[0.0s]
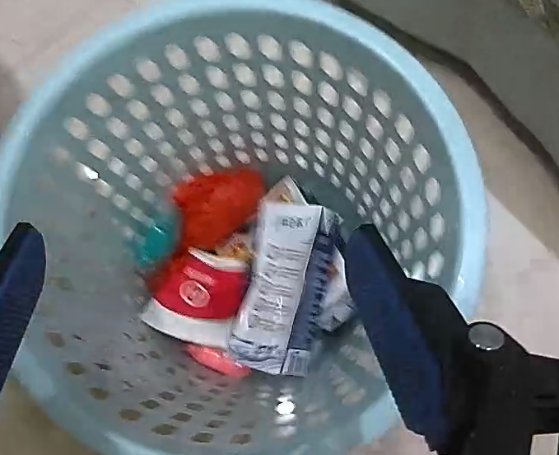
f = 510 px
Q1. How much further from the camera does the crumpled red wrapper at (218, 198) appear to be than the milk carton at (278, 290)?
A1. Around 59 millimetres

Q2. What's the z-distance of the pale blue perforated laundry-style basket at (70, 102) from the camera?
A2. Around 293 millimetres

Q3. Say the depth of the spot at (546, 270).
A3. Around 480 millimetres

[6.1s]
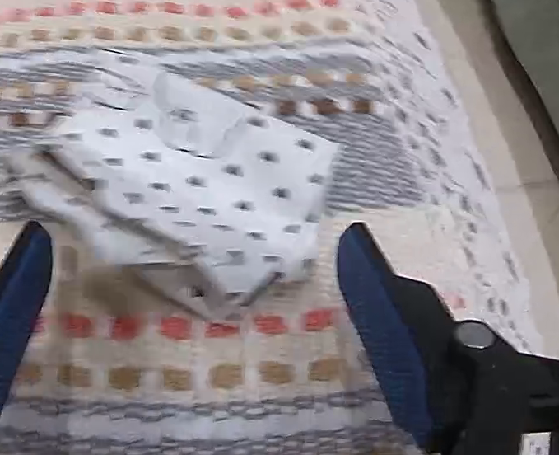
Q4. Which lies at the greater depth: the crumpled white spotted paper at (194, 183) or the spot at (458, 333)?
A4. The crumpled white spotted paper at (194, 183)

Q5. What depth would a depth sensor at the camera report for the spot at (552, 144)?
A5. Around 694 millimetres

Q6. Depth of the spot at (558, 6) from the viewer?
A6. Around 588 millimetres

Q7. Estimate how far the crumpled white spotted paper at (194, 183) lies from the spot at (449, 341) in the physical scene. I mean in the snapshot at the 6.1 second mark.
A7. Around 82 millimetres

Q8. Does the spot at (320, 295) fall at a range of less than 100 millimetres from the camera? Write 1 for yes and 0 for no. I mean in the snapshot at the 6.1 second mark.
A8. 0

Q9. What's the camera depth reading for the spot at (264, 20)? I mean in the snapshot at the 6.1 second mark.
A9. Around 185 millimetres

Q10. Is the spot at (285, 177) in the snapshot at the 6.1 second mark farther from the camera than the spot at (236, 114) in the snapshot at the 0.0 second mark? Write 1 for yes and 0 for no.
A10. 0

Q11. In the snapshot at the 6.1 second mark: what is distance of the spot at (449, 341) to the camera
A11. Around 86 millimetres

